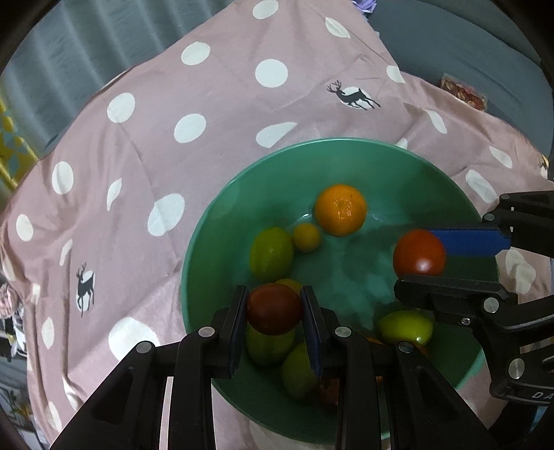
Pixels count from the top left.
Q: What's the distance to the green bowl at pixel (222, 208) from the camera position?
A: About 15.4 cm.
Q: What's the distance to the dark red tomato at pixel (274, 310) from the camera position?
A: About 9.9 cm.
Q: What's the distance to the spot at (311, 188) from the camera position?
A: About 18.6 cm.
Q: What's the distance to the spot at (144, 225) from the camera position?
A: About 26.6 cm.
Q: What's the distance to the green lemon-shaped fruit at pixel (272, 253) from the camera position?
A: About 16.9 cm.
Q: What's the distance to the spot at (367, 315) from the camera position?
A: About 15.5 cm.
